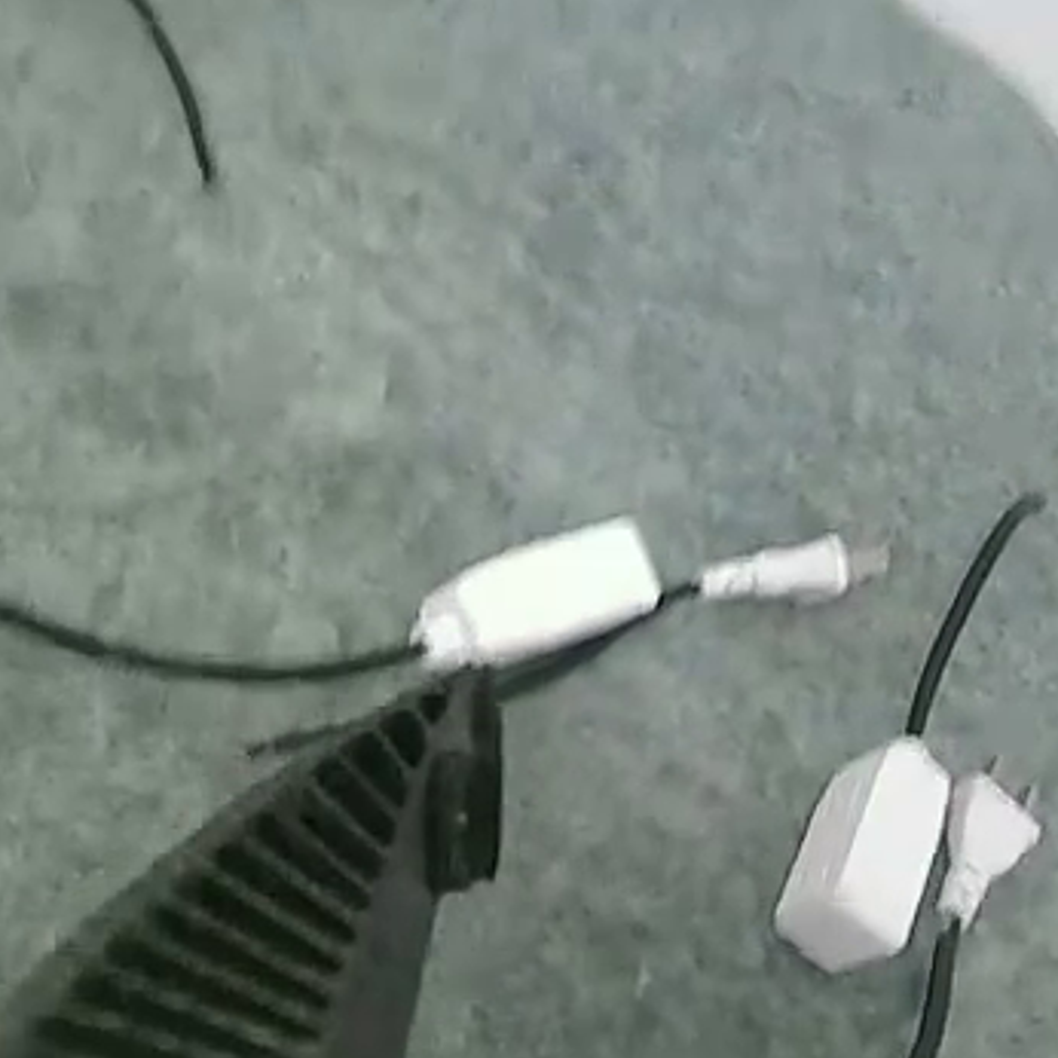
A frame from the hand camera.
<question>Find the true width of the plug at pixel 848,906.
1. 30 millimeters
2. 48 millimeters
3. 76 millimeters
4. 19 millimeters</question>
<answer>1</answer>
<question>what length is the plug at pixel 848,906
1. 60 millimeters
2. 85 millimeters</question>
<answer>1</answer>
